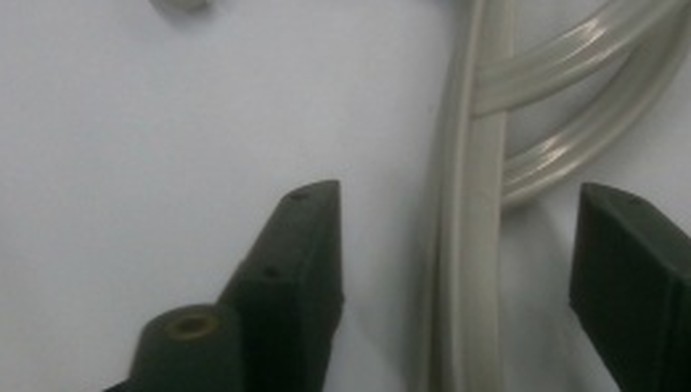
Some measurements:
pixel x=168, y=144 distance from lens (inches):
5.2
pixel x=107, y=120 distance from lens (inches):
5.3
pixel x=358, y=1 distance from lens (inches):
5.2
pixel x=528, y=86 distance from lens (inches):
4.1
